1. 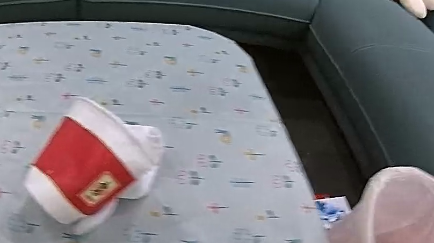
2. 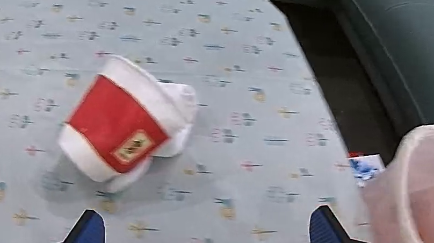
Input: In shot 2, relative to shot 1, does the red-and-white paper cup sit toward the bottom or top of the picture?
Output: Top
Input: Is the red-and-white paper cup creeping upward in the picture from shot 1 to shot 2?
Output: Yes
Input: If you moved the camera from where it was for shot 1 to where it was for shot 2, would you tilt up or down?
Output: Down
